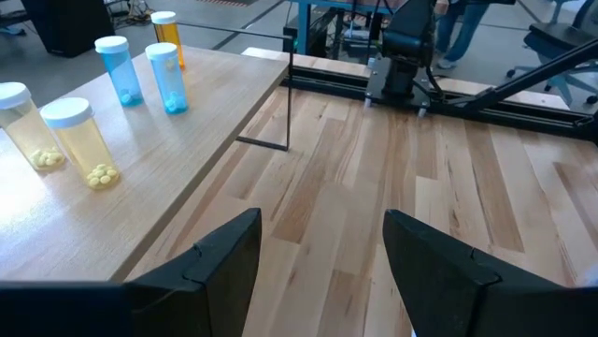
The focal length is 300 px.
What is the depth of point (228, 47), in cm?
288.0
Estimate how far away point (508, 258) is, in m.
0.36
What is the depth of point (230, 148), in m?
0.49
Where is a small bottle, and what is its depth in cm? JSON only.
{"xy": [67, 115], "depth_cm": 18.4}
